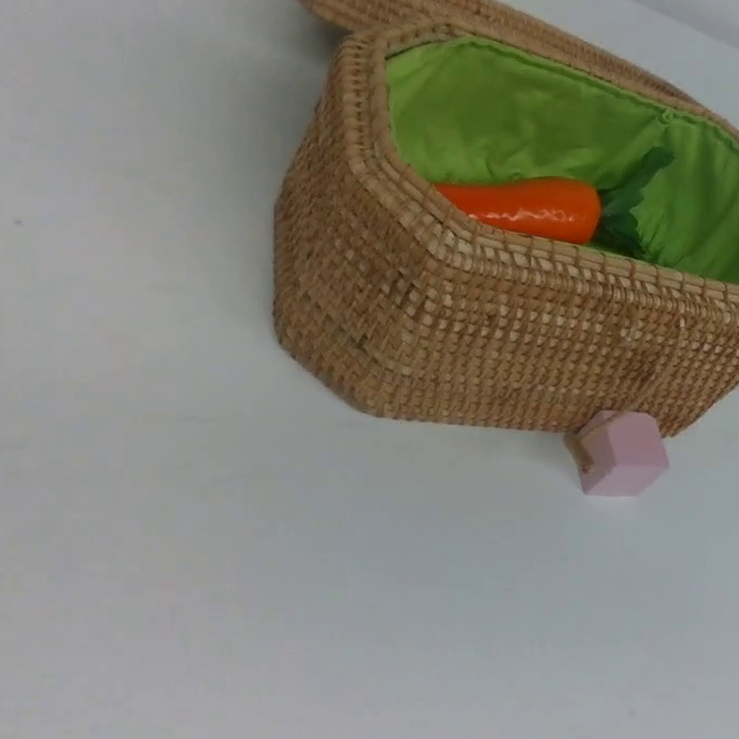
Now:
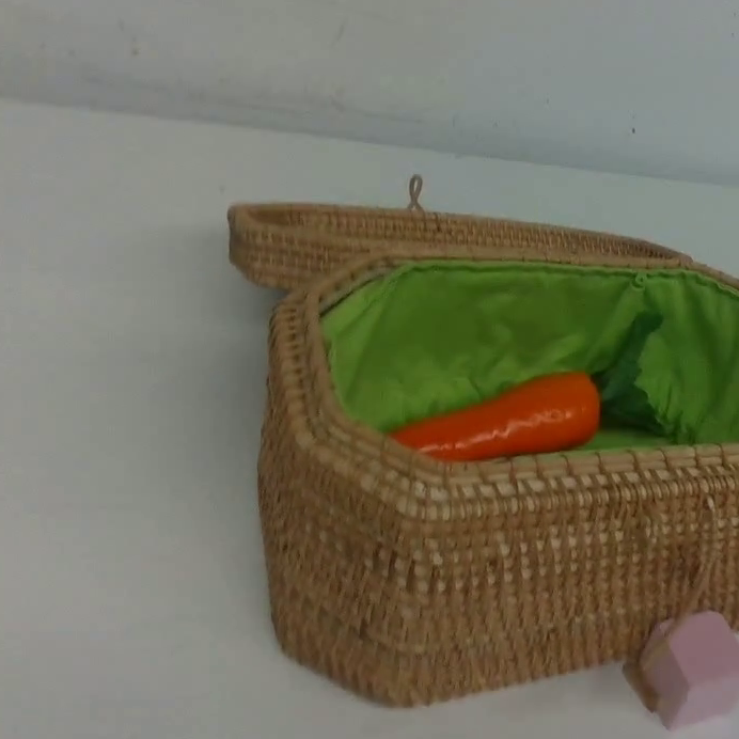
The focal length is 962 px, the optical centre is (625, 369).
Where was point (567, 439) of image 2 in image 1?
[562, 239]
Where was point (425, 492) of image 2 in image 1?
[454, 242]
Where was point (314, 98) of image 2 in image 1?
out of view
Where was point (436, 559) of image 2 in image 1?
[447, 300]
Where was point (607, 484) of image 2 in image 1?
[603, 281]
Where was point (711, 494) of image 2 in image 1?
[685, 317]
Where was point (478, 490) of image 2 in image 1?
[498, 254]
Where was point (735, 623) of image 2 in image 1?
[662, 429]
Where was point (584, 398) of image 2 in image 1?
[587, 208]
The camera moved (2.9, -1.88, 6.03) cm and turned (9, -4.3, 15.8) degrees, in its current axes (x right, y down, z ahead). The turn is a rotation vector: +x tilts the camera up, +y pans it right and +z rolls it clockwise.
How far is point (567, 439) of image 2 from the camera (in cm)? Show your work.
Match in image 1: (562, 239)
Lens distortion: small
Without the rotation = (562, 239) rotated by (-9, 4.3, -15.8) degrees = (622, 401)
Disparity in x = 622 - 567 = 55 px
Pixels from centre = 622 - 625 = -3 px
Depth = (focal length · move right - pixels from centre · move ahead) / disparity = (962 · 2.9 - (-3) · 6.03) / 55 = (2789.8 - (-18.09)) / 55 = 2807.89 / 55 = 51.1 cm
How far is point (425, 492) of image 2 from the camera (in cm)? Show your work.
Match in image 1: (454, 242)
Lens distortion: small
Without the rotation = (454, 242) rotated by (-9, 4.3, -15.8) degrees = (521, 433)
Disparity in x = 521 - 425 = 96 px
Pixels from centre = 521 - 625 = -104 px
Depth = (focal length · move right - pixels from centre · move ahead) / disparity = (962 · 2.9 - (-104) · 6.03) / 96 = (2789.8 - (-627.12)) / 96 = 3416.92 / 96 = 35.6 cm
